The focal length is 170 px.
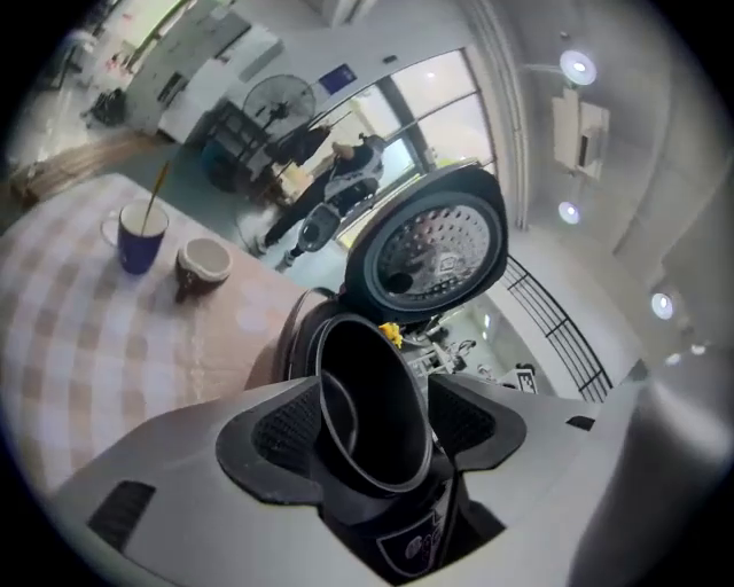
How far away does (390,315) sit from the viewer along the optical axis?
316mm

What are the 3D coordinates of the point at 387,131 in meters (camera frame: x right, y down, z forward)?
(0.232, -2.708, 2.290)

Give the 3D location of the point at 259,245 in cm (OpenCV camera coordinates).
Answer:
(-108.3, -44.6, 146.3)

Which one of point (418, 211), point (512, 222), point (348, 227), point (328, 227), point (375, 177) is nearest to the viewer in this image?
point (418, 211)

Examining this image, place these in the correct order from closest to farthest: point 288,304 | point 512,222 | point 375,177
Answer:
1. point 288,304
2. point 375,177
3. point 512,222

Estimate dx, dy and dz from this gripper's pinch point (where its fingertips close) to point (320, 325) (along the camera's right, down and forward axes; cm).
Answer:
(-6.5, -1.8, 7.1)

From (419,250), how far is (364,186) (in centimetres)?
131.4

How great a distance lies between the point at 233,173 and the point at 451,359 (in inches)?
154.71

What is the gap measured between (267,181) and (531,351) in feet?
19.263

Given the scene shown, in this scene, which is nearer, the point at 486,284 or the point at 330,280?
the point at 486,284

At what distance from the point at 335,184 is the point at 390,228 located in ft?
4.290

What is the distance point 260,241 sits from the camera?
1.482 metres

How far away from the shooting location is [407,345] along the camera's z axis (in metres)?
1.226

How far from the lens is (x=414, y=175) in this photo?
303.3cm

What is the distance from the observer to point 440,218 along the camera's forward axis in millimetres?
196

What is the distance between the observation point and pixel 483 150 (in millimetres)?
2868

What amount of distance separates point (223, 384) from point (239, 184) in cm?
264.6

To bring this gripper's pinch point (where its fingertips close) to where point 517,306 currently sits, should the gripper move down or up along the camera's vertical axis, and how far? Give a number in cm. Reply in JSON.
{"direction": "down", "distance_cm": 29.7}

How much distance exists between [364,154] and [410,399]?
1541mm

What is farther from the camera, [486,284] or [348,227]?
[348,227]

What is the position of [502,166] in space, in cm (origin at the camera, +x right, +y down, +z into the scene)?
(313.6, -305.0, 306.9)

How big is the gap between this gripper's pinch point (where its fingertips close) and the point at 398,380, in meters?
0.216

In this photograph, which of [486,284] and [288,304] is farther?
[288,304]

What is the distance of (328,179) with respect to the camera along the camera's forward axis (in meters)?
1.255

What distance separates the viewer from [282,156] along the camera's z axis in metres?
1.830

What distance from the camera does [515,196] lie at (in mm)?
3665

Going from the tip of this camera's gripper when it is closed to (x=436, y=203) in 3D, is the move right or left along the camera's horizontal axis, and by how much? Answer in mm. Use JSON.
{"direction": "right", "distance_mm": 62}
